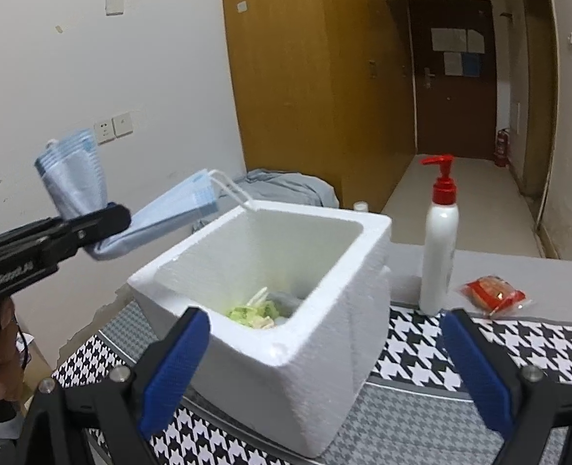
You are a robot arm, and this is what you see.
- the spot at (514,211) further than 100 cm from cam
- Yes.
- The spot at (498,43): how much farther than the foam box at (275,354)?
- 213 cm.
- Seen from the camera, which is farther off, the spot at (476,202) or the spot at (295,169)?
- The spot at (476,202).
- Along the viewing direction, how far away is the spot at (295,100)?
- 138 cm.
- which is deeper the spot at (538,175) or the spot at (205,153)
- The spot at (538,175).
